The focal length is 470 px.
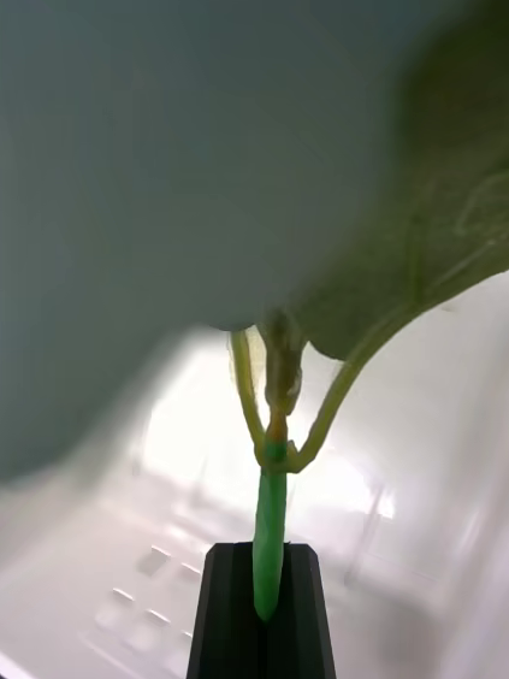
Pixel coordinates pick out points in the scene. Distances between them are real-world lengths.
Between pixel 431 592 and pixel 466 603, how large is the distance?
19mm

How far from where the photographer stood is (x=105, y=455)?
1.111 feet

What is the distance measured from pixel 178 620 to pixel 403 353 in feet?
0.66

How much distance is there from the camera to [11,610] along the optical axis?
0.855ft

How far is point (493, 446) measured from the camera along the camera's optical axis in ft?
0.80

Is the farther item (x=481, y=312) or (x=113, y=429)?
(x=113, y=429)

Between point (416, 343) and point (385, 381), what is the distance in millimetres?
27

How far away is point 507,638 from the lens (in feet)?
0.87

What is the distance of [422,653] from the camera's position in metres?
0.28

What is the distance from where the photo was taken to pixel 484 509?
255 mm

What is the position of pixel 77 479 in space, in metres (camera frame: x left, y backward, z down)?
(0.124, -0.336, 0.098)

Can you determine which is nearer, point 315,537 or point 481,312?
point 481,312

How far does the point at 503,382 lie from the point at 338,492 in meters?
0.11

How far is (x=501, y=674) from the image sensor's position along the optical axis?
272 mm

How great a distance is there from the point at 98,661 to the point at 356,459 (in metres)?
0.17

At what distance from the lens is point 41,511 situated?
0.31 m

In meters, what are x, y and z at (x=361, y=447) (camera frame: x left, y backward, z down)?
(-0.061, -0.270, 0.061)

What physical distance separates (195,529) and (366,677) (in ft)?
0.43

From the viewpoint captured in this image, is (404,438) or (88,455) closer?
(404,438)

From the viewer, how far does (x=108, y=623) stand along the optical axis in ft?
0.88

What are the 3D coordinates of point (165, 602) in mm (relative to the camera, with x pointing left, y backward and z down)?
(53, -287, 157)
